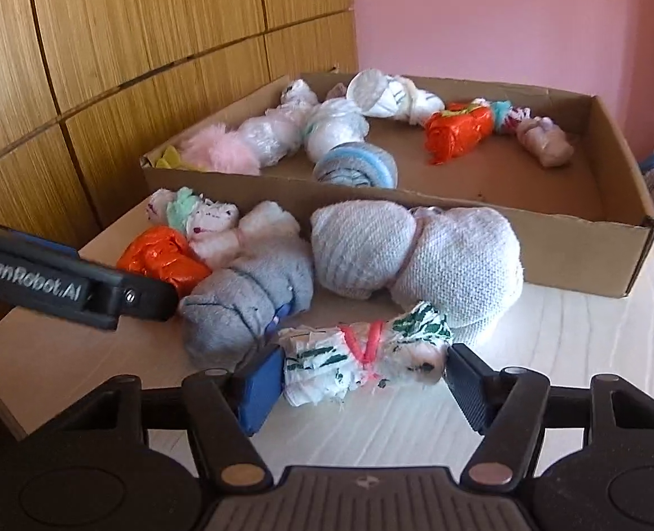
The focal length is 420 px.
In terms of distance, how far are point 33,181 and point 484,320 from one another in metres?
0.35

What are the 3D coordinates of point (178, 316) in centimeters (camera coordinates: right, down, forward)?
(-7.8, 2.6, 20.8)

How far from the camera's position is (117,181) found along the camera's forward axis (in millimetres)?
375

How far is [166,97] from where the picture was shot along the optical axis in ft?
1.32

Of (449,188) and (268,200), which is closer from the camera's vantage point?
(268,200)

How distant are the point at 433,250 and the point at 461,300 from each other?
0.02 meters

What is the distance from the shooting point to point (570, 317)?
17.2 centimetres

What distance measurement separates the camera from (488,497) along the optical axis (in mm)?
50

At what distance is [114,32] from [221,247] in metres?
0.28

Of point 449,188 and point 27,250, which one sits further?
point 449,188

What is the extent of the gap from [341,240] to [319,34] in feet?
2.00

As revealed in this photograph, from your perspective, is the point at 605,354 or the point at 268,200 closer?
the point at 605,354

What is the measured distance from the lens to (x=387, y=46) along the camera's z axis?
76.3 cm

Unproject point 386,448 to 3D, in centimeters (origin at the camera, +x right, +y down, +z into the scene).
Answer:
(2.0, 6.6, 14.0)

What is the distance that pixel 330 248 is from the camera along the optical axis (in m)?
0.18

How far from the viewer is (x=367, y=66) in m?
0.81

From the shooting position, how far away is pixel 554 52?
2.036ft
